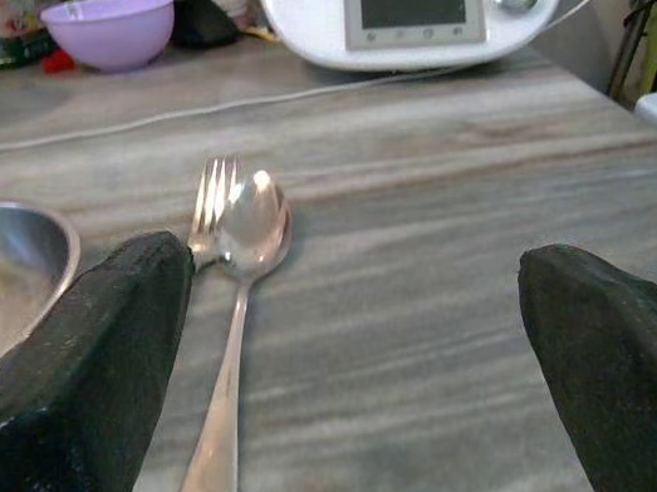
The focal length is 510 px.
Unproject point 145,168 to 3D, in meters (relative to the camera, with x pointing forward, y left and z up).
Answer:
(0.355, 0.129, 0.054)

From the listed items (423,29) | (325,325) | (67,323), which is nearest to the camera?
(67,323)

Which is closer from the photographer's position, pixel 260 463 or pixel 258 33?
pixel 260 463

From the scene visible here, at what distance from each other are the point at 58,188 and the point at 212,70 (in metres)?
0.251

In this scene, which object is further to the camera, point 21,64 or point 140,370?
point 21,64

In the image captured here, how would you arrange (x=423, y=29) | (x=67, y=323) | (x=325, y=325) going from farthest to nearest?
1. (x=423, y=29)
2. (x=325, y=325)
3. (x=67, y=323)

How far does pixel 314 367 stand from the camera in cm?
20.0

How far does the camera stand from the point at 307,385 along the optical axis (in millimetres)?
193

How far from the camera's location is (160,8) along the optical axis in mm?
528

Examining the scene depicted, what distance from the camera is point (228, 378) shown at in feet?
0.645

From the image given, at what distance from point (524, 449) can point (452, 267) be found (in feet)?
0.309

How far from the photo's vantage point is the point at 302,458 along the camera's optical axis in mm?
170

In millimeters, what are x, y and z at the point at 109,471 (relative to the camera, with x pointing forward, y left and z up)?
(67, 29, -29)

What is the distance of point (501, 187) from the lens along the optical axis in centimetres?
29.9

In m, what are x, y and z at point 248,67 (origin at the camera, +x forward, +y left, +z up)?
(0.537, 0.086, 0.191)

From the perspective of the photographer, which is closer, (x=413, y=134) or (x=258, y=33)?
(x=413, y=134)

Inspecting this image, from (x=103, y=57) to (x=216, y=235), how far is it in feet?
1.273

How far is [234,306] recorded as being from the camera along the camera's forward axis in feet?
0.755

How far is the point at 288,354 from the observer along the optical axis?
0.206 metres

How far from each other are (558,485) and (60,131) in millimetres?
435

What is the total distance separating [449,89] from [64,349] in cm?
42.7

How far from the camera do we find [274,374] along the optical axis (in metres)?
0.199

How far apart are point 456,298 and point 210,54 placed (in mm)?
477
